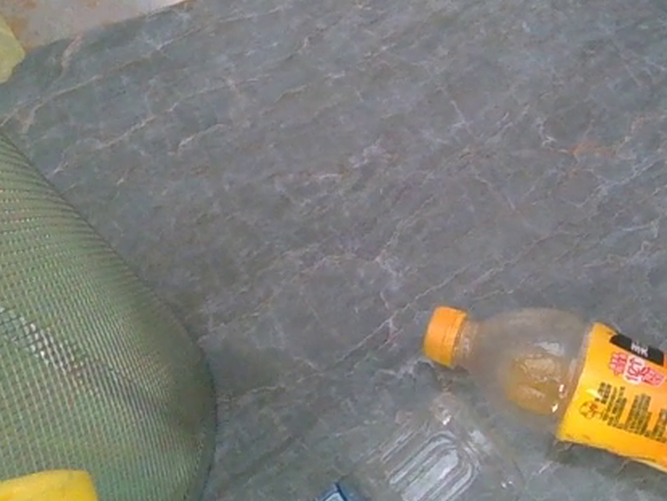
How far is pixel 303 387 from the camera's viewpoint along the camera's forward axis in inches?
14.87

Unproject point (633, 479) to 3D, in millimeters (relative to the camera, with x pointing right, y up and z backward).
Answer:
(158, -121, -313)

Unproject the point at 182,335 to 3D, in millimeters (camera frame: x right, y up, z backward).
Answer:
(-86, -49, -374)

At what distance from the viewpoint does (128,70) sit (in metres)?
0.54

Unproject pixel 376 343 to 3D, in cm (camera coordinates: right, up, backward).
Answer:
(2.6, -5.7, -38.0)

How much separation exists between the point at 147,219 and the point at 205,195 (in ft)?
0.14

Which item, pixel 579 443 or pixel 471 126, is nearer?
pixel 579 443

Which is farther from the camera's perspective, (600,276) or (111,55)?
(111,55)

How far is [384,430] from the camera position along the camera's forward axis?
0.35m

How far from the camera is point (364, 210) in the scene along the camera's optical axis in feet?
1.40

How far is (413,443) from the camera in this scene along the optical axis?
296mm

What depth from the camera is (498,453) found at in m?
0.28

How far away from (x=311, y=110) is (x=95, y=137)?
0.17 metres

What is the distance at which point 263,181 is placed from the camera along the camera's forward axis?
0.45m

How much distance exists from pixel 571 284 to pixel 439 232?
9.0 cm

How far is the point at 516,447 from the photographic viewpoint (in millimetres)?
335

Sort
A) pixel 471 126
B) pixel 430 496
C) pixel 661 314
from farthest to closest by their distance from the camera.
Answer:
pixel 471 126
pixel 661 314
pixel 430 496

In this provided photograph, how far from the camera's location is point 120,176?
484 millimetres

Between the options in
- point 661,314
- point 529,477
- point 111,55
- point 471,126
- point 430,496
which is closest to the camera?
point 430,496

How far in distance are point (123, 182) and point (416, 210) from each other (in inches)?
8.58

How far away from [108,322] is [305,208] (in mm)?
190

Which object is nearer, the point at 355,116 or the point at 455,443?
the point at 455,443

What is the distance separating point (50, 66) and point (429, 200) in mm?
348
